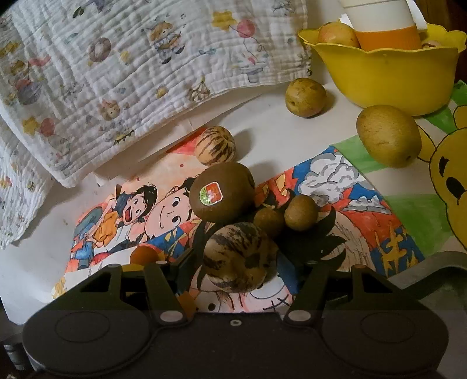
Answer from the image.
How far off is the yellow bowl at [393, 79] from the sticker at [210, 194]?
20.3 cm
Find the depth of the yellow bowl at [393, 79].
13.8 cm
depth check: the sticker at [210, 194] vs the brown-striped fruit at [239, 258], which is farther
the sticker
The brown-striped fruit at [239, 258] width?
5.0 cm
